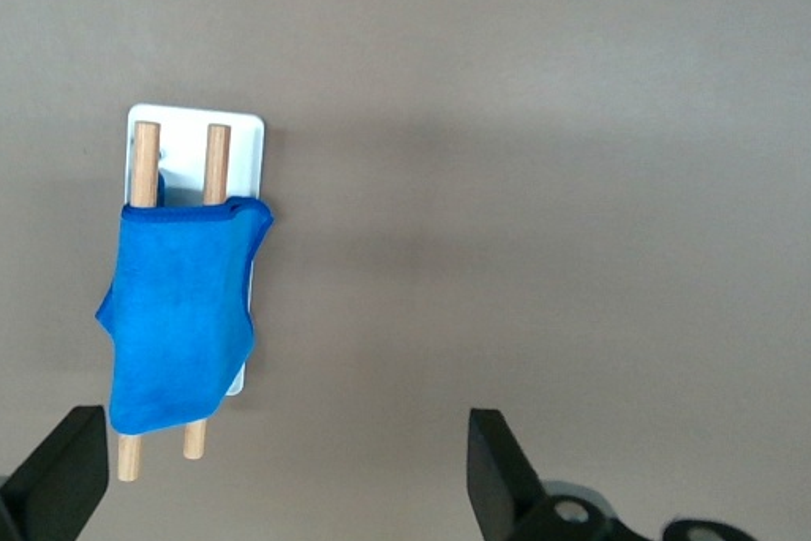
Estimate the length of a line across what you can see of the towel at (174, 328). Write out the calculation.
Real size ≈ 15.2 cm
Edges: (159, 427), (194, 207)
Apparent size = sqrt((194 - 159)^2 + (427 - 207)^2) = 223 px
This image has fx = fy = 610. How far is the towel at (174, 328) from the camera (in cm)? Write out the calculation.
Depth = focal length * real size / apparent size = 610 * 15.2 / 223 = 41.6 cm
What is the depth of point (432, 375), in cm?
55.9
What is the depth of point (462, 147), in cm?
52.2
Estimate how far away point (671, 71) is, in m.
0.529
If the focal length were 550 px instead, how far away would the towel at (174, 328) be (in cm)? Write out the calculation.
Depth = focal length * real size / apparent size = 550 * 15.2 / 223 = 37.5 cm
